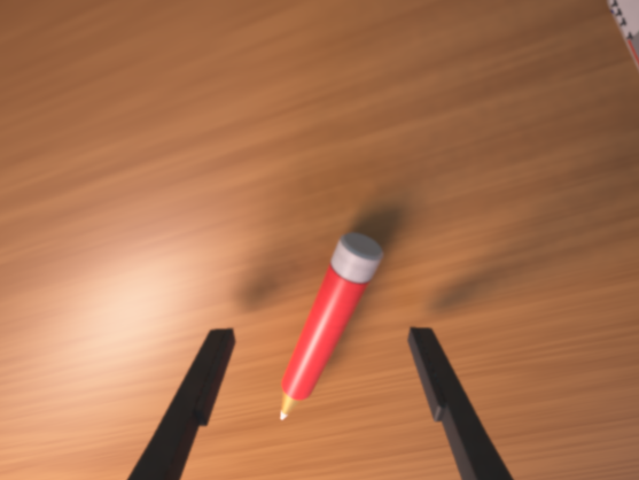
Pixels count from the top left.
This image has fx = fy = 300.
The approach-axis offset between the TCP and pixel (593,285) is 0.5 centimeters.
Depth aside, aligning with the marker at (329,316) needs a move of 0.3 centimeters to the right and 1.5 centimeters up.
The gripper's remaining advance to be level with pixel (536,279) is 0.6 centimeters.
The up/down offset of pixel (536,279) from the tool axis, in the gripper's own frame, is 2.0 centimeters up.
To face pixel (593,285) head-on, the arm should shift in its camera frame up.
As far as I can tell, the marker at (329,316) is 10.4 centimeters from the camera.
